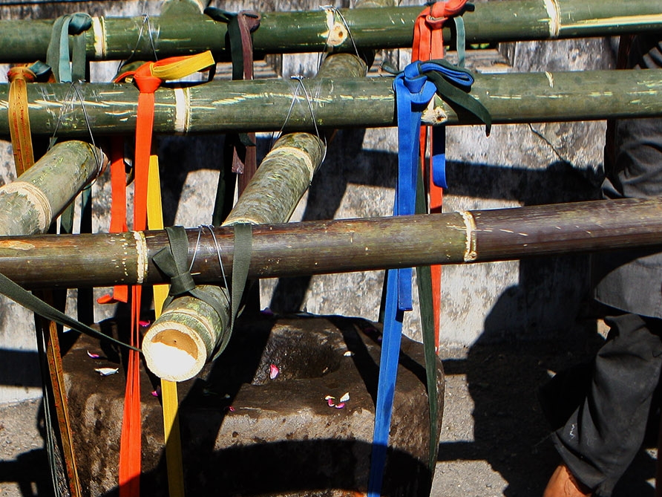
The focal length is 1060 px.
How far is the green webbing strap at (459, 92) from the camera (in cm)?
241.0
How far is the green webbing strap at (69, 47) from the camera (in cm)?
266.4
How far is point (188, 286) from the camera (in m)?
1.94
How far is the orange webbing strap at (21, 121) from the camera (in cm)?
234.8
